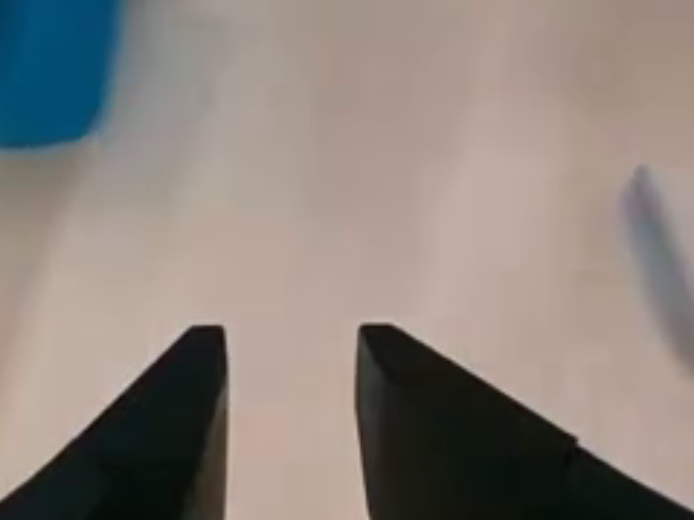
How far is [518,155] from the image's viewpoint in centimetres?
31.6

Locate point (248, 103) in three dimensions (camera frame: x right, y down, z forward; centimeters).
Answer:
(-3.7, -5.8, 34.5)

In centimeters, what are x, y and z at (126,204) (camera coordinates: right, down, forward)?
(-8.4, -2.1, 34.8)

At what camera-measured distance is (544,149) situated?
0.314 m

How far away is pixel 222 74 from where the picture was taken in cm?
35.1

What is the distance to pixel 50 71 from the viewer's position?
0.314 metres

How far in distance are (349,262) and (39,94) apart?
123 mm

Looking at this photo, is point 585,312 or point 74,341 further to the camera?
point 74,341

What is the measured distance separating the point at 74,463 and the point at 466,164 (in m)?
0.262

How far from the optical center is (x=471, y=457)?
0.248 ft

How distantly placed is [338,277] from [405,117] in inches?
2.36

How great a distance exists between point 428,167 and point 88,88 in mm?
130

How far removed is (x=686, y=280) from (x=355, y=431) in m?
0.109

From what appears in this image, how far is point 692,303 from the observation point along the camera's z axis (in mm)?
294

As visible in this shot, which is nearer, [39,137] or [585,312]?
[585,312]

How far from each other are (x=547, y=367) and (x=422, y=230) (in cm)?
5.8

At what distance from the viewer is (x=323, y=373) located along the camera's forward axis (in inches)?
12.39

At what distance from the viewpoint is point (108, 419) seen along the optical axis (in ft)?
0.254

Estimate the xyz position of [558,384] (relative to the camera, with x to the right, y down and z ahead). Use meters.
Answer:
(0.061, 0.037, 0.297)

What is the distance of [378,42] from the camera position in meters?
0.338
